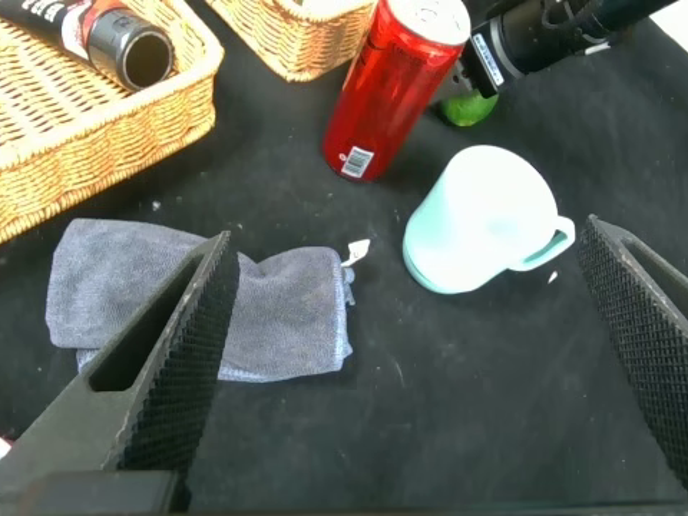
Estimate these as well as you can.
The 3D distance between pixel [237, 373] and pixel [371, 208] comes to 16.2 centimeters.
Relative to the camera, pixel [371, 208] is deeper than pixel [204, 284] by 26.2 centimeters.
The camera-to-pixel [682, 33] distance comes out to 61.1 centimeters.
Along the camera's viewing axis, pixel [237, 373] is 27.8 centimeters out.
